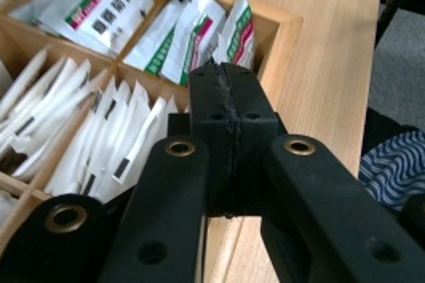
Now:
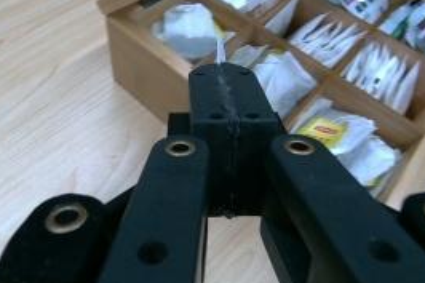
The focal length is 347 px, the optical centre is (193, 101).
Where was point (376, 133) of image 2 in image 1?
hidden
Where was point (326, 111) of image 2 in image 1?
hidden
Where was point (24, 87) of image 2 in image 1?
out of view
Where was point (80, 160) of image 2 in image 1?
out of view
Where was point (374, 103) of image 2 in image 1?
hidden
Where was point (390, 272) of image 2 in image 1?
on the gripper
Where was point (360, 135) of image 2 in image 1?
out of view
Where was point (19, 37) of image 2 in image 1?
out of view
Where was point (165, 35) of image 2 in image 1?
out of view
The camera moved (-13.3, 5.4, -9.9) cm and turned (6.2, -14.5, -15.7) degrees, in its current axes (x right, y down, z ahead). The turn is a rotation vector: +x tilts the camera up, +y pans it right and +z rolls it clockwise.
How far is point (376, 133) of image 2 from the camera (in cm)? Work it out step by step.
Match in image 1: hidden, so can't triangulate
Depth ~ 23.7 cm
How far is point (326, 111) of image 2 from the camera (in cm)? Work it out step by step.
Match in image 1: hidden, so can't triangulate
Depth ~ 24.6 cm
